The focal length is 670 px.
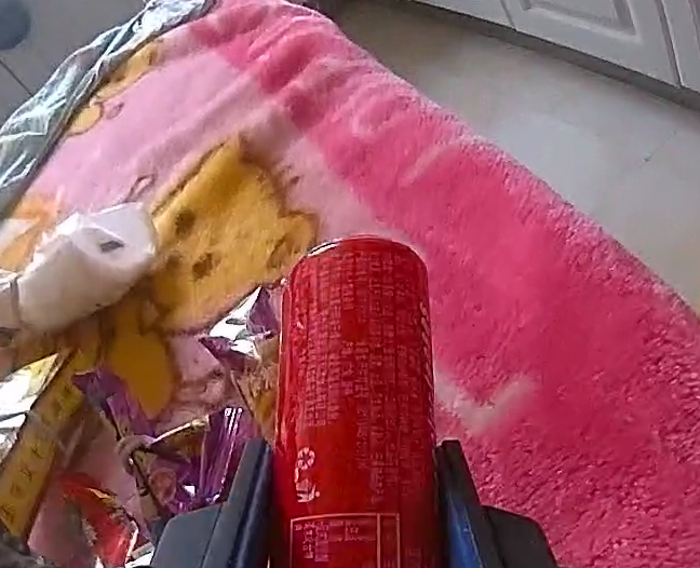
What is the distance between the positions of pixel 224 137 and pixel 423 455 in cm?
32.1

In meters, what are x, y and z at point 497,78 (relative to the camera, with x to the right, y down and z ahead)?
(0.296, -0.416, 1.272)

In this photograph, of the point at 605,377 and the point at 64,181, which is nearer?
the point at 605,377

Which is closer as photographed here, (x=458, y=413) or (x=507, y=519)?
(x=507, y=519)

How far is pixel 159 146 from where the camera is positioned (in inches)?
17.28

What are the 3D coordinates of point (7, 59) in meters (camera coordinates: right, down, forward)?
(-0.885, -0.583, 1.482)

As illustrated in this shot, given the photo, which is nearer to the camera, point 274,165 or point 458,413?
point 458,413

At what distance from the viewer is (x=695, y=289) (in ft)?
2.623

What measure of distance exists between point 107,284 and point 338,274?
0.708ft

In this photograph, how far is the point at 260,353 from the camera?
243 mm

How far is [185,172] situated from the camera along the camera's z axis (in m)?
0.394

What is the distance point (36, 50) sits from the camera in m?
1.504

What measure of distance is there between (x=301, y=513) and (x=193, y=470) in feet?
0.426

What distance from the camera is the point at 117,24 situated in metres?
1.575

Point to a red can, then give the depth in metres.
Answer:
(359,452), 0.105 metres

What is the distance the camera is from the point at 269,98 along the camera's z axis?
0.389 m

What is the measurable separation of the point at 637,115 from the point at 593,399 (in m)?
0.991

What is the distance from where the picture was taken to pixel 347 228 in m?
0.285
